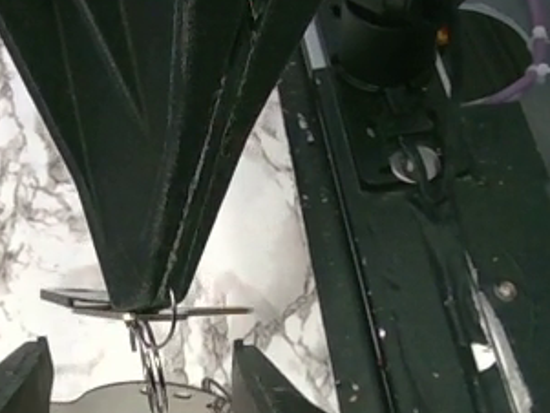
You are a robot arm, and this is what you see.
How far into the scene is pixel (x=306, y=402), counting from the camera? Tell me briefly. Somewhere near 0.111 m.
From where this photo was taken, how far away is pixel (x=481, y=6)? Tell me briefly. 0.562 m.
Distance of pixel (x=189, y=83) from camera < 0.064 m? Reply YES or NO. NO.
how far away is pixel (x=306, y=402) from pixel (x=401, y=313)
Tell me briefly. Roughly 0.321 m in a straight line.
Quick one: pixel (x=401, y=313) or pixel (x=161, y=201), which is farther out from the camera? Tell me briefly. pixel (x=401, y=313)
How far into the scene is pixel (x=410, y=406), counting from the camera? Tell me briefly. 0.393 m, roughly.
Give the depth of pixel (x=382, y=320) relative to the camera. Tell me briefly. About 0.421 m.
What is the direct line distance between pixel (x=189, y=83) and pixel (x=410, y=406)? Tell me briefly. Around 0.311 m.
